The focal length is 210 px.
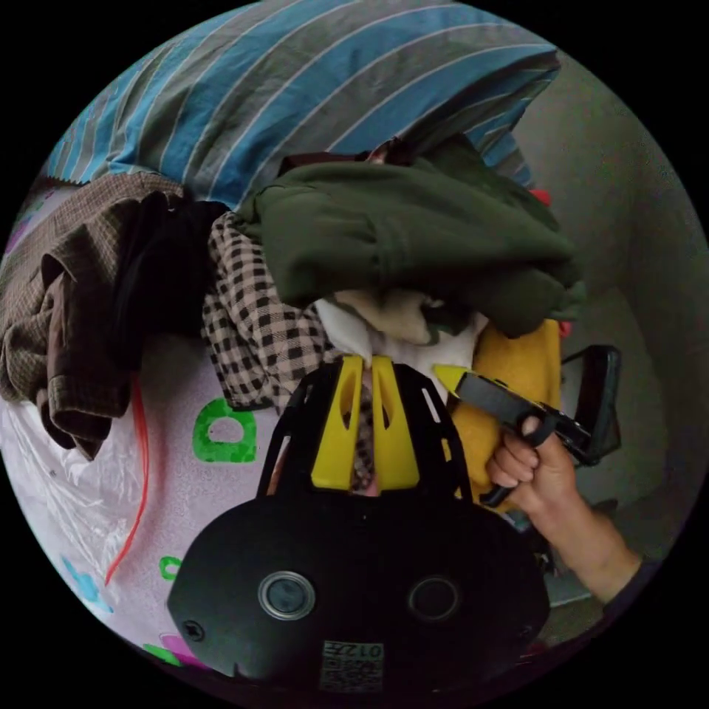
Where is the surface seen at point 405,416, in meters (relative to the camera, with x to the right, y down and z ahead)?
(0.020, 0.024, 0.083)

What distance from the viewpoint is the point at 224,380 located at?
0.663ft

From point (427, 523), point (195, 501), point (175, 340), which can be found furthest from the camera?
point (175, 340)

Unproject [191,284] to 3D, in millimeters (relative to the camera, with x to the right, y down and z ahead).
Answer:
(-193, -87, 185)

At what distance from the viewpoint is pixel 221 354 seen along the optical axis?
0.194 meters

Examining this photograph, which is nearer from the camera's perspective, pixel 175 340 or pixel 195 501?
pixel 195 501

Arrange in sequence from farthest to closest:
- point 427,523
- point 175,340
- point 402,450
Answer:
point 175,340
point 402,450
point 427,523

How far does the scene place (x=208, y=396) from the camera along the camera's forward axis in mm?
202

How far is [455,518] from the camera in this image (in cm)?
4.4

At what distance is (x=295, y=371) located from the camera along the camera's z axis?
0.168 m

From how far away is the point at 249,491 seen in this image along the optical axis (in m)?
0.188

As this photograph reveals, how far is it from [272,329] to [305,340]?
0.030 m

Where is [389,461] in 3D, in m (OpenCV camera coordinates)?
(0.011, 0.036, 0.067)

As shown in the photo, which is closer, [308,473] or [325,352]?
[308,473]

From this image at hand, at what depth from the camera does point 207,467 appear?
172 mm

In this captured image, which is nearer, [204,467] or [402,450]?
[402,450]

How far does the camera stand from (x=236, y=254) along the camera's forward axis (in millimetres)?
177

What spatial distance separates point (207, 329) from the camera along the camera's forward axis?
19.1cm

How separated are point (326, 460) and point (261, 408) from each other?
0.193 m

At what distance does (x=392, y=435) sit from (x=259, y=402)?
0.190 metres

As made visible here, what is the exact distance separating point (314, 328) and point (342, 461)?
0.135 meters

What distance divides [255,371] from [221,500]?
15.1 centimetres

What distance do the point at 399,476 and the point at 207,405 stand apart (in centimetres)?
23.1
